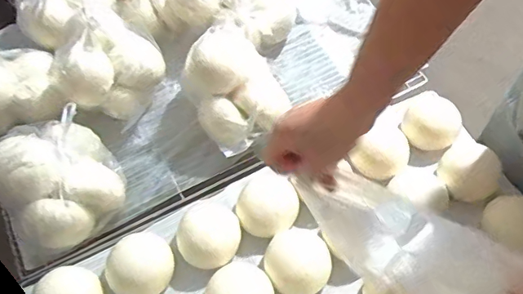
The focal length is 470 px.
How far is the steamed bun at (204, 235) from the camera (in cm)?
66.0
